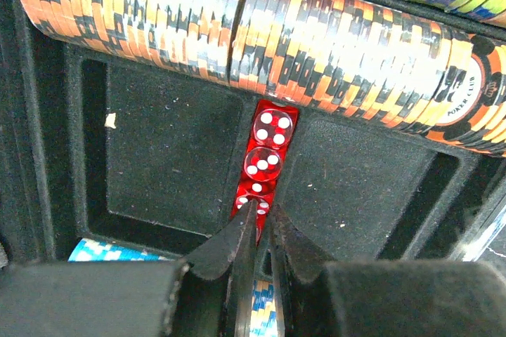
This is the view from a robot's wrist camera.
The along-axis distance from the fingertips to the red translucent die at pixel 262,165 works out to 0.006m.
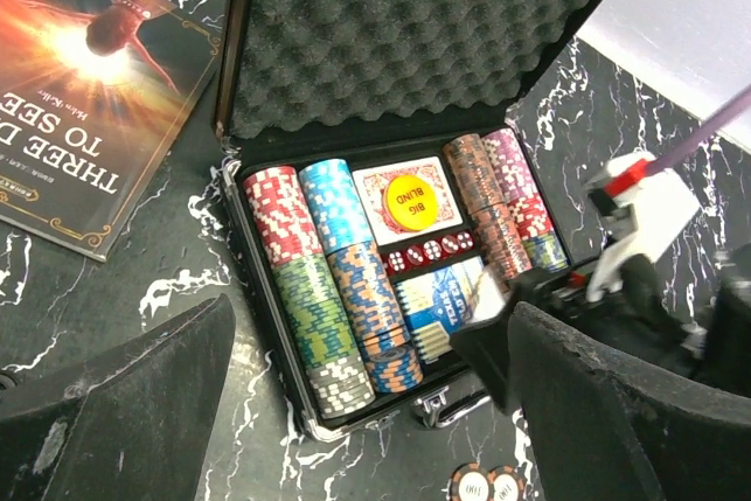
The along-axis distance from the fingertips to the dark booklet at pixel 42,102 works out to 0.209m.
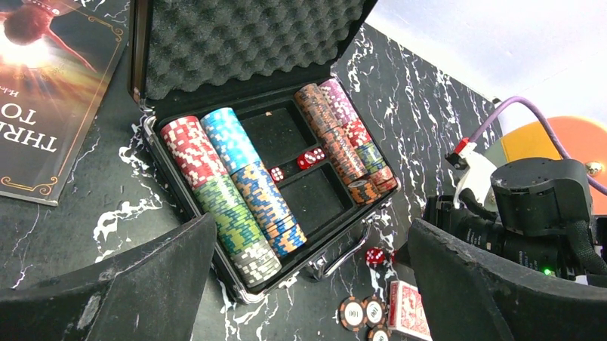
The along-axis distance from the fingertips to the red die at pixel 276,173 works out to 0.172m.
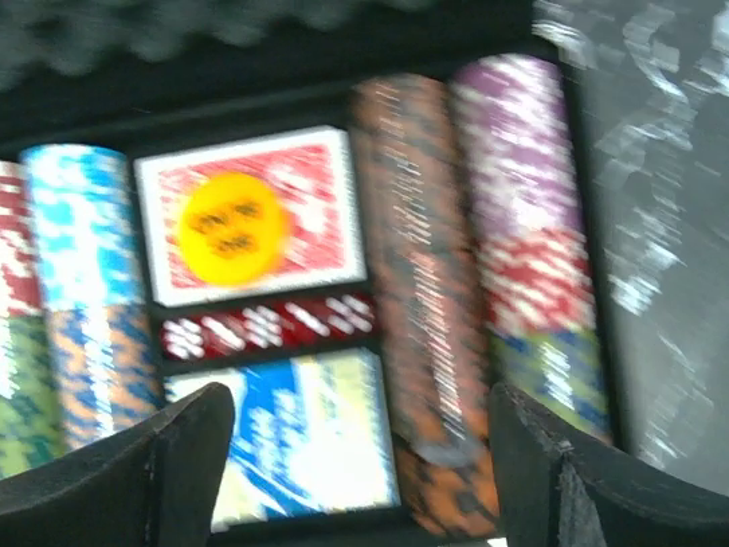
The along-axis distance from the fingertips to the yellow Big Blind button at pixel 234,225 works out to 0.108m.
